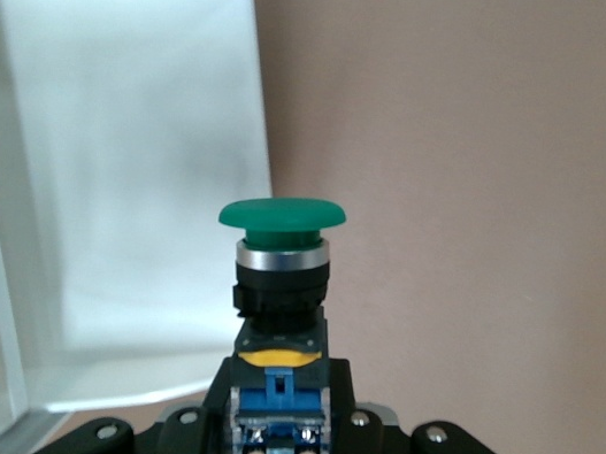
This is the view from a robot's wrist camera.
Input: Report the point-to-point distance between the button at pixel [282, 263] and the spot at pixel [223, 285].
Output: 0.189 meters
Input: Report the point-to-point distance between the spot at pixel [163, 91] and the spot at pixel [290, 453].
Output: 0.242 meters
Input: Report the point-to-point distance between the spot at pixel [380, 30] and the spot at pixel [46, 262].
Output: 0.305 meters
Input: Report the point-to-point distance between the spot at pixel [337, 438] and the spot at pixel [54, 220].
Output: 0.265 meters
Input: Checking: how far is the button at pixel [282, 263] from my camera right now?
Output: 0.127 meters
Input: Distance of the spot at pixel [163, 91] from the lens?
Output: 0.293 meters
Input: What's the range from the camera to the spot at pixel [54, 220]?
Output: 0.301 meters
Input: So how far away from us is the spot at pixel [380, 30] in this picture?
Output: 0.360 meters
